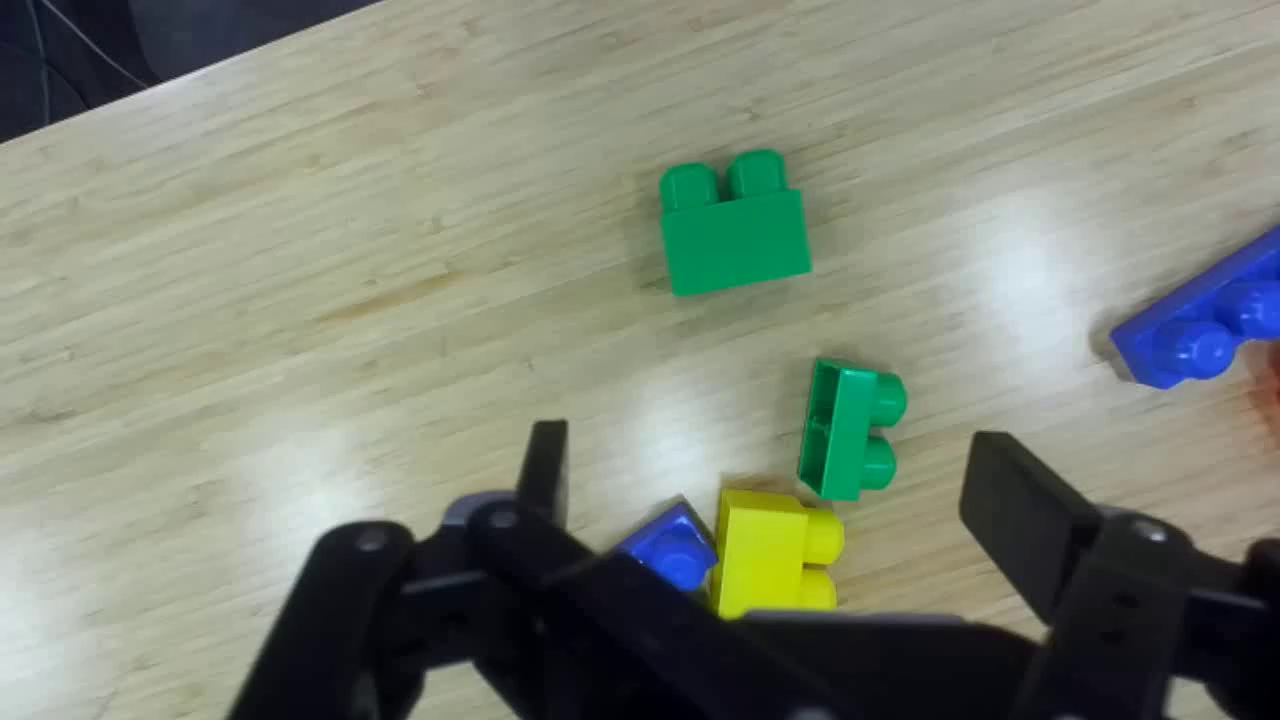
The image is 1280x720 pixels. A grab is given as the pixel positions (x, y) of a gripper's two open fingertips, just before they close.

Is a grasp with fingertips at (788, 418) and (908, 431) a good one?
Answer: Yes

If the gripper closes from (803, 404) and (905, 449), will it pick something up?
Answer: Yes

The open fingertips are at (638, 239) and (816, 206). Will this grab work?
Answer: Yes

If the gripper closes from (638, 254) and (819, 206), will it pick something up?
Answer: Yes

